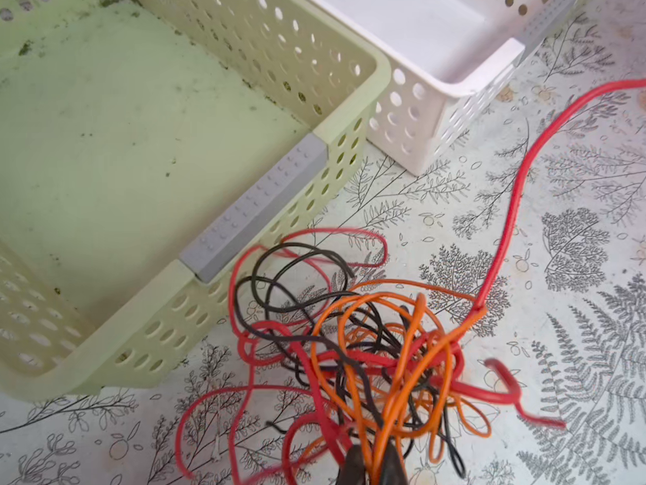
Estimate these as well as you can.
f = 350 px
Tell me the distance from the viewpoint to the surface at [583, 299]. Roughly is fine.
0.21m or so.
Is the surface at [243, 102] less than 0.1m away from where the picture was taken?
Nope
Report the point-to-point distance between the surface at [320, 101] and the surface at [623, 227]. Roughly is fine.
Around 0.24m, point to point.
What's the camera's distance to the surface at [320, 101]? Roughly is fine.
Depth: 0.25m.
